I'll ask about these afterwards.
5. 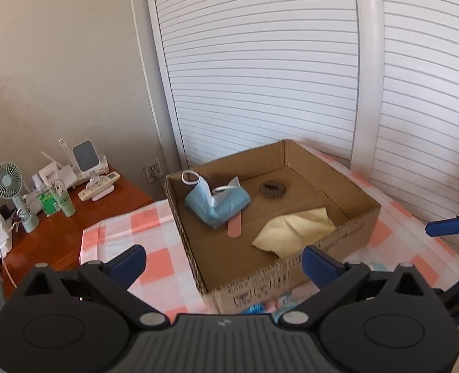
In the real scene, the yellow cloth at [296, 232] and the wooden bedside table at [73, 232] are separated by fifty-one centimetres, point to point.
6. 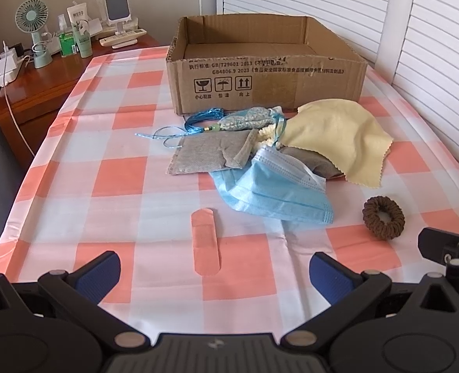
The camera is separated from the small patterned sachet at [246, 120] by thirty-one centimetres.
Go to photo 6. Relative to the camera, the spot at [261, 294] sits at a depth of twenty-one centimetres.
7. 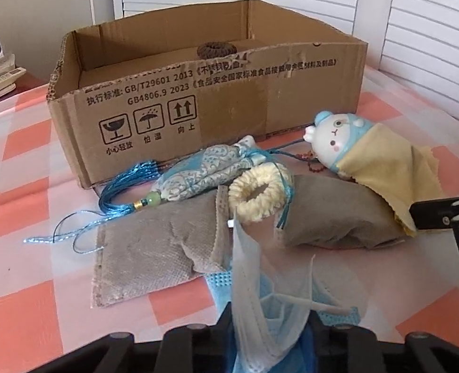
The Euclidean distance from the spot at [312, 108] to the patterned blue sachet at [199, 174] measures thirteen centimetres.
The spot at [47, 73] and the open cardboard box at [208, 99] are eighty-eight centimetres apart.
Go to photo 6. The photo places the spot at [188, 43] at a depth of fifty-one centimetres.
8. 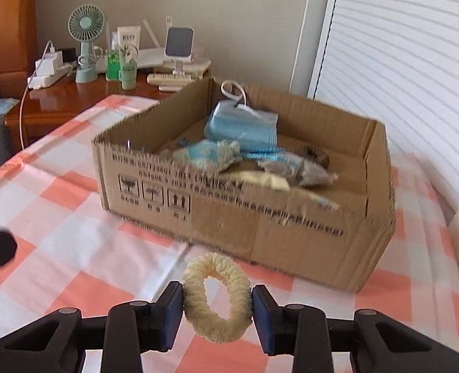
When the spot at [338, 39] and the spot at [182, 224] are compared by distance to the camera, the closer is the spot at [182, 224].
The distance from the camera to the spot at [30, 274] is twenty-three centimetres.
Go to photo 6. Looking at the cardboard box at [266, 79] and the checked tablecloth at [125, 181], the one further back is the cardboard box.
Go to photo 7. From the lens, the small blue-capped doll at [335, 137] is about twenty-three centimetres away.
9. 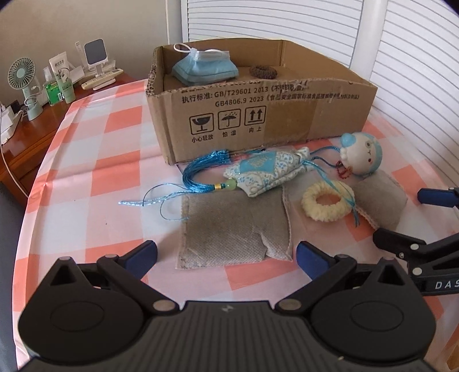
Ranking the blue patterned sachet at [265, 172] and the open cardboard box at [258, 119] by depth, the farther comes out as the open cardboard box.
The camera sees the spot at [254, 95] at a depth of sixteen centimetres.
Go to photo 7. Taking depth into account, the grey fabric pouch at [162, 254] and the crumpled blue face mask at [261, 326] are eight centimetres apart.
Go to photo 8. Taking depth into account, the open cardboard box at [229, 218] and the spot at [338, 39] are seventy-eight centimetres apart.
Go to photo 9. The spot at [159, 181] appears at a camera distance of nineteen centimetres.
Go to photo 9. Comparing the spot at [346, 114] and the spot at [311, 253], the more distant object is the spot at [346, 114].
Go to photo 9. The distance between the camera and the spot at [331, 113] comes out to twenty centimetres.
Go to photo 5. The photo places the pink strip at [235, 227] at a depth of thirty-seven centimetres.
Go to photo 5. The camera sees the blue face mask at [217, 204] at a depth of thirty-five centimetres.
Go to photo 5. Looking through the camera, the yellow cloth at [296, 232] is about thirty-three centimetres away.
